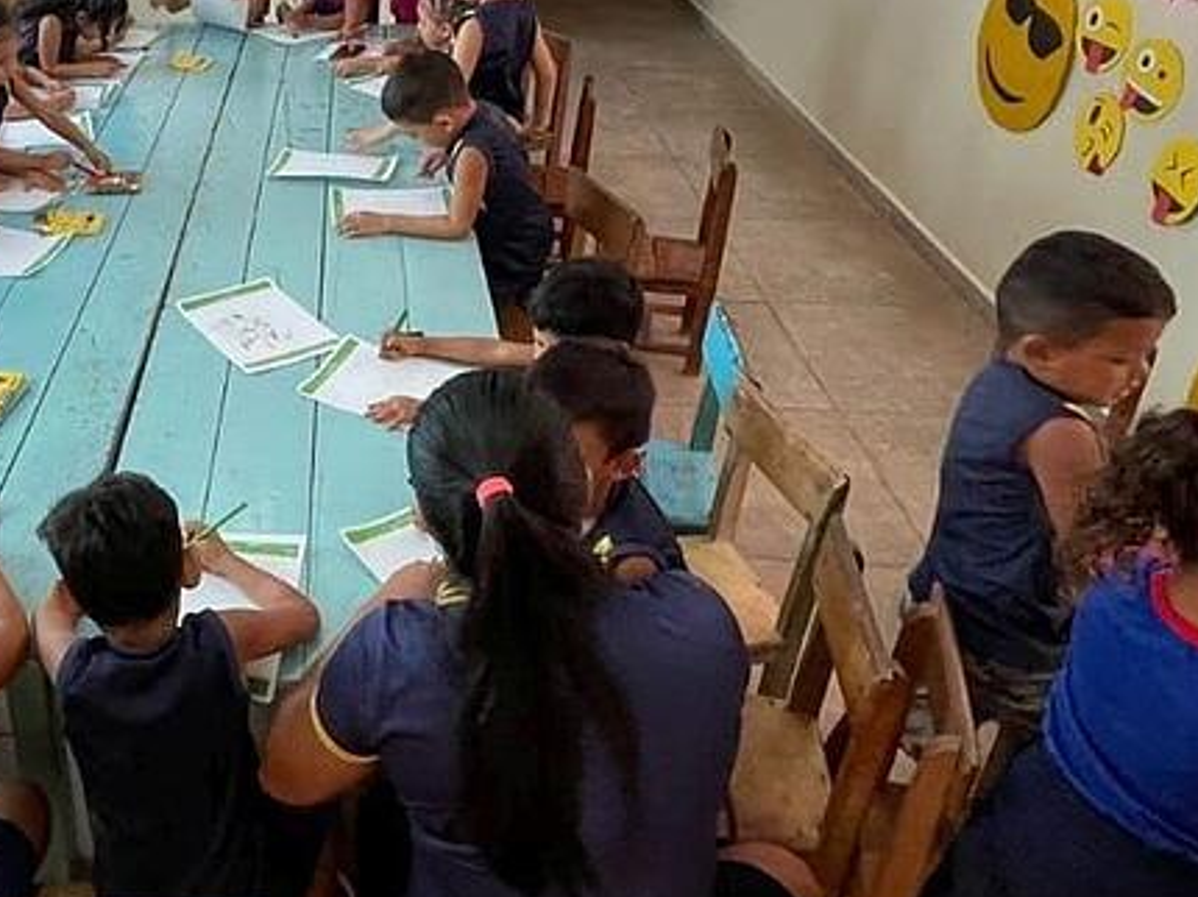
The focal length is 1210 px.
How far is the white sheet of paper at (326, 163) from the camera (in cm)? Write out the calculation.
Opposite edges: (274, 163), (395, 168)
Physical size ≈ 29.1 cm
Apparent size = √((395 - 274)² + (168 - 163)²) = 121 px
Distance from the camera = focal length · physical size / apparent size = 1210 · 29.1 / 121 = 291.0 cm
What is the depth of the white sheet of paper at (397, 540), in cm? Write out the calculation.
Opposite edges: (341, 532), (441, 559)
Physical size ≈ 14.1 cm
Apparent size = √((441 - 341)² + (559 - 532)²) = 104 px
Distance from the camera = focal length · physical size / apparent size = 1210 · 14.1 / 104 = 164.0 cm
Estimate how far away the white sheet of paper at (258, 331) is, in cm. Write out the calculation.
Opposite edges: (177, 305), (339, 339)
Physical size ≈ 29.5 cm
Apparent size = √((339 - 177)² + (339 - 305)²) = 166 px
Distance from the camera = focal length · physical size / apparent size = 1210 · 29.5 / 166 = 215.0 cm
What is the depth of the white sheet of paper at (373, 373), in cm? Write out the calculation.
Opposite edges: (299, 387), (469, 368)
Physical size ≈ 28.5 cm
Apparent size = √((469 - 299)² + (387 - 368)²) = 171 px
Distance from the camera = focal length · physical size / apparent size = 1210 · 28.5 / 171 = 201.7 cm
